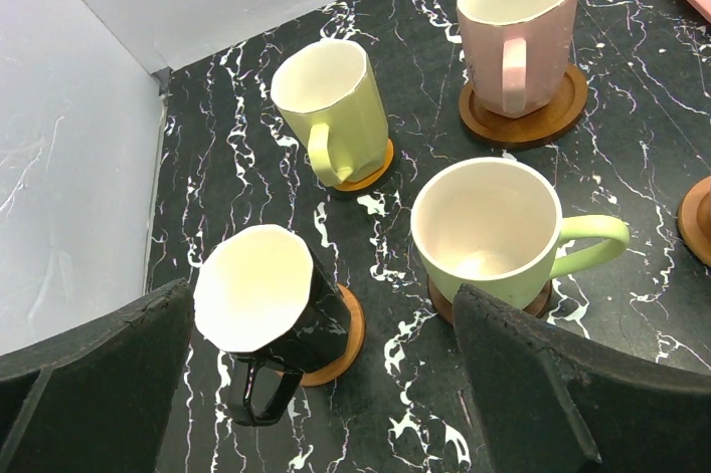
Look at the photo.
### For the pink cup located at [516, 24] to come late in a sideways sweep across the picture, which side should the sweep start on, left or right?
left

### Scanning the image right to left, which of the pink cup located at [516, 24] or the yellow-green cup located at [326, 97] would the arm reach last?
the yellow-green cup

